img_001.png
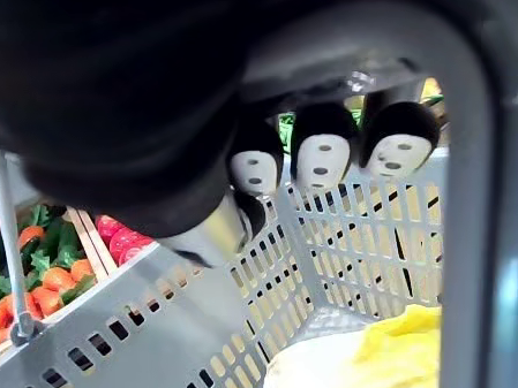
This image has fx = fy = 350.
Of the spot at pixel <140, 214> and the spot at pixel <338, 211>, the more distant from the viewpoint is the spot at pixel <338, 211>.
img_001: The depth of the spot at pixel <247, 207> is 11.1cm.
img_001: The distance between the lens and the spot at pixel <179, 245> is 9.2cm.
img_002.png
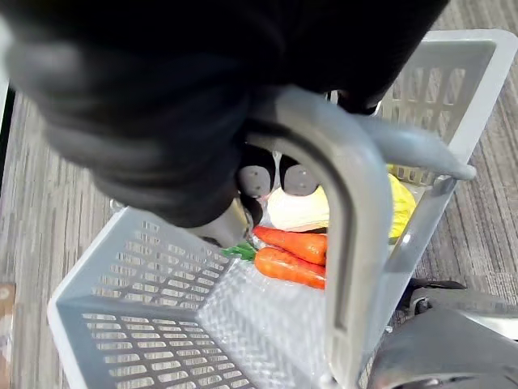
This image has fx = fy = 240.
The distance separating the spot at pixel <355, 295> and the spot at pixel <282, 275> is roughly 26.0cm.
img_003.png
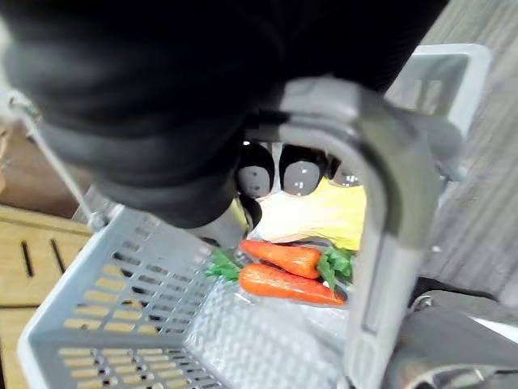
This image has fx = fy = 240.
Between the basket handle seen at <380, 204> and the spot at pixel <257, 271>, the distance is 27.1cm.
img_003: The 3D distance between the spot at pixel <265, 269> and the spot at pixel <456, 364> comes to 21.4cm.
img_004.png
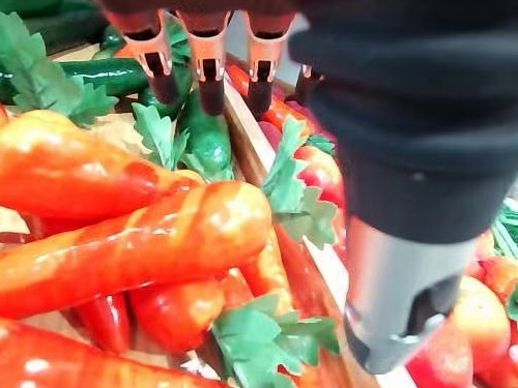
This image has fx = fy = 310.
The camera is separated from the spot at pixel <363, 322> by 8.6cm.
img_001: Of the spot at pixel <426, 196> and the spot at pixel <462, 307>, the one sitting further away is the spot at pixel <426, 196>.
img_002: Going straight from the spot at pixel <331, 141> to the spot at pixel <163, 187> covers 4.5cm.
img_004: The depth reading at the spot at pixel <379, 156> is 6.0cm.
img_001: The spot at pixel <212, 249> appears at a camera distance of 9.8cm.
